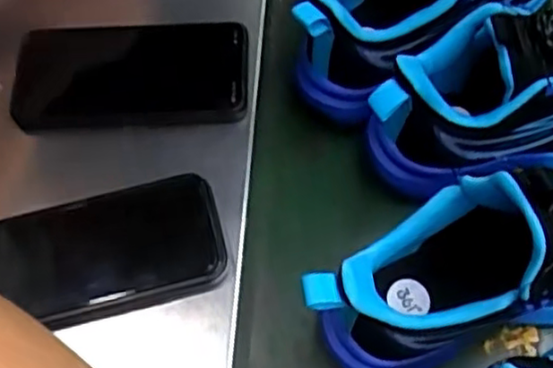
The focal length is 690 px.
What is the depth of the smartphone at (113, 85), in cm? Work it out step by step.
Edge pixels: (13, 82), (247, 73)
True size parallel to the image plane ≈ 17.0 cm
Size in the image = √((247 − 13)² + (82 − 73)²) = 234 px
Distance = focal length × true size ÷ size in the image = 690 × 17.0 ÷ 234 = 50.1 cm
